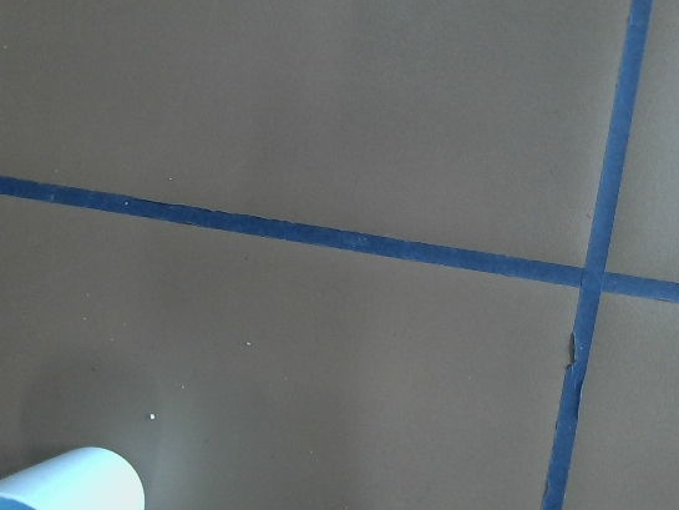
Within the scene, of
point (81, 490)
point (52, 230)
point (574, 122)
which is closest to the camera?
point (81, 490)

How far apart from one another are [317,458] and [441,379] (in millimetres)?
78

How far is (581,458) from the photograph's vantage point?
294mm

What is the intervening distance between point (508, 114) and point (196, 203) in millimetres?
168

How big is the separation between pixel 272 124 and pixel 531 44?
0.137 metres

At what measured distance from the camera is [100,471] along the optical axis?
0.283 meters

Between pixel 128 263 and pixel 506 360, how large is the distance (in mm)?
204

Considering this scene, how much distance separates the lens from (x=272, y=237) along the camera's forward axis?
30.2 centimetres

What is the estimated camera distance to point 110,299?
310 millimetres

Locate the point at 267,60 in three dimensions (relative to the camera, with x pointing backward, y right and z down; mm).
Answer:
(-299, -38, -101)

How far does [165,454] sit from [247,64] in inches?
8.34

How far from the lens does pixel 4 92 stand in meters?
0.310

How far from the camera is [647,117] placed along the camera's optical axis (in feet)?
0.937

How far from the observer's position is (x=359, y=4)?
0.294 metres

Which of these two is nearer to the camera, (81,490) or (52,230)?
(81,490)

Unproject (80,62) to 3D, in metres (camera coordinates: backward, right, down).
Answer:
(-0.306, -0.138, -0.102)

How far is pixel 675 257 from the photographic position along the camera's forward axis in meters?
0.287

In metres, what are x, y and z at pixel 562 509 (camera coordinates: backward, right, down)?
(-0.296, 0.114, 0.130)

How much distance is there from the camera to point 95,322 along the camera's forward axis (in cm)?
31.1

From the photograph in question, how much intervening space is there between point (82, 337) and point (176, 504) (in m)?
0.103

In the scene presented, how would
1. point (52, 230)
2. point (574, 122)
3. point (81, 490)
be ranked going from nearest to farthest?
point (81, 490) → point (574, 122) → point (52, 230)

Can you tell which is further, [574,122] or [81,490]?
[574,122]
